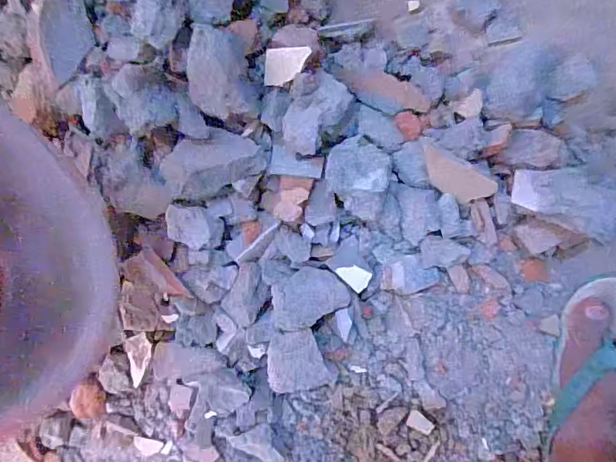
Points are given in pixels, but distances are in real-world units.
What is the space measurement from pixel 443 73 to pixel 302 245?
0.689ft

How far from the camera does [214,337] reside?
472 mm

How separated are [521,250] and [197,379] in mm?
345

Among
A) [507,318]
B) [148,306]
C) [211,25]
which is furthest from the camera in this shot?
[148,306]

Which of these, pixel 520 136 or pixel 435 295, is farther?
pixel 435 295

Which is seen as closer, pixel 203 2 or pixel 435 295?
pixel 203 2

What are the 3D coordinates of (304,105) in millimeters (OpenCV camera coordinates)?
(-3, -109, 403)

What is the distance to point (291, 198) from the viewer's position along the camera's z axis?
42.1cm

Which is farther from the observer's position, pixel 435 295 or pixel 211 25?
pixel 435 295

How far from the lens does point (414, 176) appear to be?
43.5 centimetres

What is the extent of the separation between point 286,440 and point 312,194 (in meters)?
0.262

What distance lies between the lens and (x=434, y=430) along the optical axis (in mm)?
472

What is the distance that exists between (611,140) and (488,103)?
120 millimetres

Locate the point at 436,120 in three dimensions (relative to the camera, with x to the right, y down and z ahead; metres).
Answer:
(0.120, -0.104, 0.430)

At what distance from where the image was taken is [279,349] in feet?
1.521

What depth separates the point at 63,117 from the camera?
1.445 ft

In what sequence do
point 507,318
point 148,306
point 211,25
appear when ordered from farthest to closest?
point 148,306 > point 507,318 > point 211,25

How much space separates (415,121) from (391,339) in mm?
214

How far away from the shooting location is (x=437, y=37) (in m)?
0.440

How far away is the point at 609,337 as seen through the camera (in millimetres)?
411

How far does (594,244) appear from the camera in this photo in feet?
1.387

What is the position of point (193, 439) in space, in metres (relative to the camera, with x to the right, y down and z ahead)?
(-0.122, 0.224, 0.508)

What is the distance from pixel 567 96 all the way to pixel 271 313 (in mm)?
343
